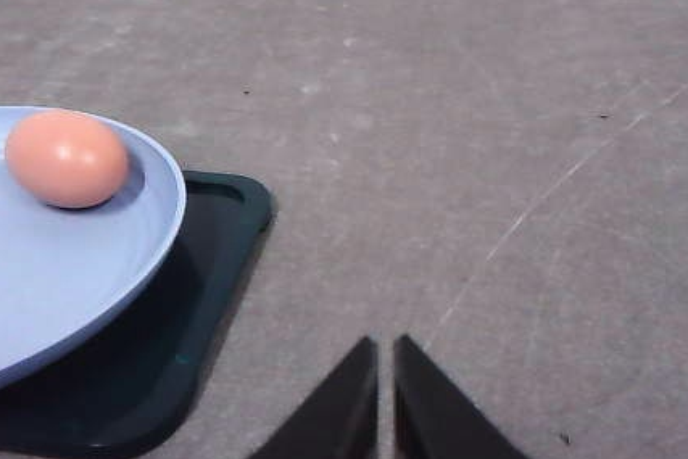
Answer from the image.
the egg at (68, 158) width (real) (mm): 54
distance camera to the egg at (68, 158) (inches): 12.5
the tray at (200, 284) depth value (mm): 306
